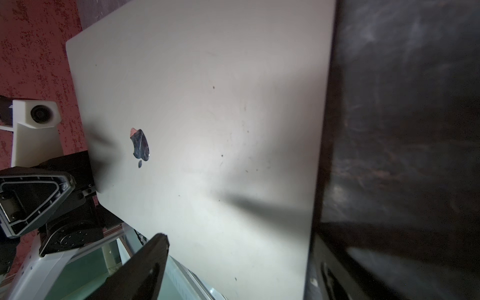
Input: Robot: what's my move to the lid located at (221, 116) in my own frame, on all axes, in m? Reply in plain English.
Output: About 0.010 m to the left, 0.058 m up and 0.033 m forward.
